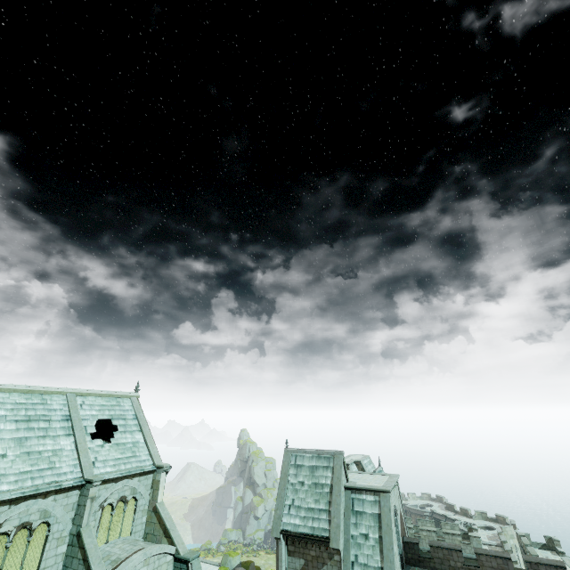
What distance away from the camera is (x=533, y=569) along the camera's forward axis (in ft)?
67.7

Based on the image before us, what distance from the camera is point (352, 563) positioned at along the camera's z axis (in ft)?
66.9

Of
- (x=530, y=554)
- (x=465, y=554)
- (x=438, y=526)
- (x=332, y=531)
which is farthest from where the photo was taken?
(x=438, y=526)

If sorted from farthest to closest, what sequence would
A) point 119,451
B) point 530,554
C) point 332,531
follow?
point 530,554
point 119,451
point 332,531

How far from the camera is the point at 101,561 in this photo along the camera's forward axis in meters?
16.6

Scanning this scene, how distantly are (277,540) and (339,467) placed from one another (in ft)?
23.7

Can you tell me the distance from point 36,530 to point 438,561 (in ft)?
115

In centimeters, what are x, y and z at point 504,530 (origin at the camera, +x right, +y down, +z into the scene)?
(3866, 4321, 5019)

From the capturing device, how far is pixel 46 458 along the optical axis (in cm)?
1845

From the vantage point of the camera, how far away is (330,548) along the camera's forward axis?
20828 mm

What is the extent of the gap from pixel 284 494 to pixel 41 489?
16898 millimetres

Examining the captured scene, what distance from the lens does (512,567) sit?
21.1 m

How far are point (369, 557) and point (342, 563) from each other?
1940 millimetres

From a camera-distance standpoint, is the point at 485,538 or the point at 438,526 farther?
the point at 438,526

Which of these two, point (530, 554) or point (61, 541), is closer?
point (61, 541)

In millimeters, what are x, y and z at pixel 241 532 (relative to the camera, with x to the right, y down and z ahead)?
(-11149, 63792, 73562)

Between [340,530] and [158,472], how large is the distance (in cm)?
1481

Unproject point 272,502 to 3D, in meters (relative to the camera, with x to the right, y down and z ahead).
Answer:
(-3.48, 58.69, 76.81)

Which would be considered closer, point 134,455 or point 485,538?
point 134,455

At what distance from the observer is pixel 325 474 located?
2384 cm

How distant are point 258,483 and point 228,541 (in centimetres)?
1403

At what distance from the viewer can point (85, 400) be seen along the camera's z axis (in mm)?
23922

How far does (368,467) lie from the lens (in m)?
45.2
